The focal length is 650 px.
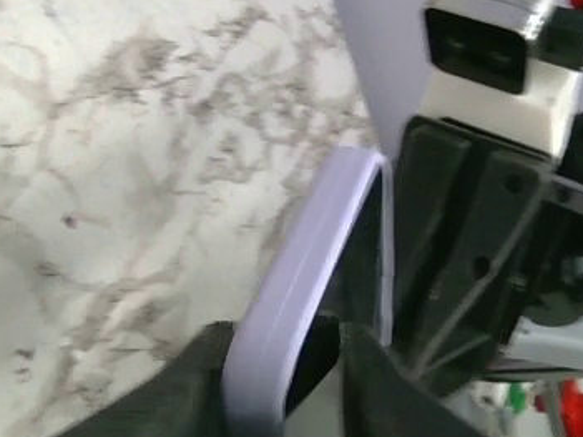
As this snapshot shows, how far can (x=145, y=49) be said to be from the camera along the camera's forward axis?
453 millimetres

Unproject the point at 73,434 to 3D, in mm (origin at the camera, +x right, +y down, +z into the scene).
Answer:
(-28, 28, 84)

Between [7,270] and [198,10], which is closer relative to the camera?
[7,270]

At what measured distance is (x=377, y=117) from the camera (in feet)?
2.577

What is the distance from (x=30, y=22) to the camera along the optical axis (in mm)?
375

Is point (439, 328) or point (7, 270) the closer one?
point (439, 328)

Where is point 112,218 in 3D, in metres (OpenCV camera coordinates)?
(-0.109, 0.000, 0.404)

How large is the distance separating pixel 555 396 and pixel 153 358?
48.11 inches

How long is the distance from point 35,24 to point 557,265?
31.9 cm

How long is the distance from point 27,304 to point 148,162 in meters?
0.133

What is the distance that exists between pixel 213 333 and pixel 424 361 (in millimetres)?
120

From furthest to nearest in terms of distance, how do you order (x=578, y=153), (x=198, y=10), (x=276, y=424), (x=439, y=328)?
(x=198, y=10), (x=578, y=153), (x=439, y=328), (x=276, y=424)

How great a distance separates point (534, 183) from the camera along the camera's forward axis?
23.4 centimetres

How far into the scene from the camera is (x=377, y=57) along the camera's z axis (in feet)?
2.475

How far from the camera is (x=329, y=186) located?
143 millimetres

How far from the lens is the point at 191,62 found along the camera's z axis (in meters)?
0.495

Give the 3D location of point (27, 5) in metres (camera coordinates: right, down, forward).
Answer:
(-0.147, -0.118, 0.375)

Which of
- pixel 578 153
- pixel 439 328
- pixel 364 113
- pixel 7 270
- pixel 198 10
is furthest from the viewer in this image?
pixel 364 113

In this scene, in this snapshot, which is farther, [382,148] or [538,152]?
[382,148]

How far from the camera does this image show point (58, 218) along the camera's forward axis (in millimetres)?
371

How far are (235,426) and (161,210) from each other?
1.116 feet

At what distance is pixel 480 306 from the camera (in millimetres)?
257
